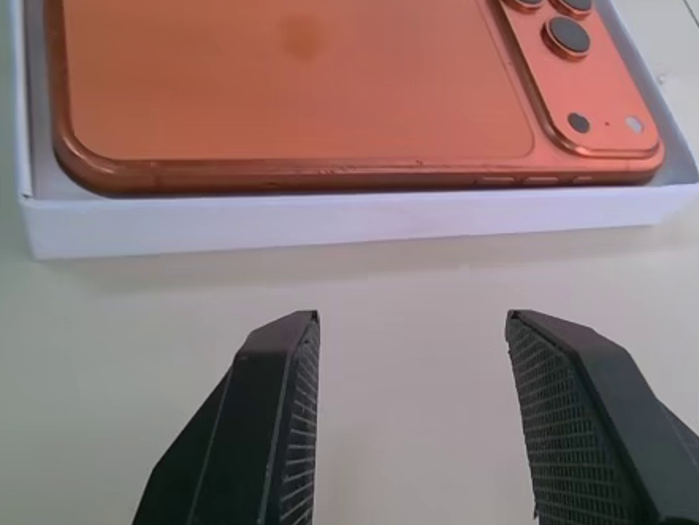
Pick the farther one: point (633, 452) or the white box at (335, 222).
The white box at (335, 222)
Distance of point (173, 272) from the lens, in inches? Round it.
6 inches
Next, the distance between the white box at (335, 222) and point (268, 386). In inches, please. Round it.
4 inches
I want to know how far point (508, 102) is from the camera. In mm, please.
193 millimeters
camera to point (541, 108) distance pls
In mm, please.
195 millimeters
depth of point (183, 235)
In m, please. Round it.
0.15 meters
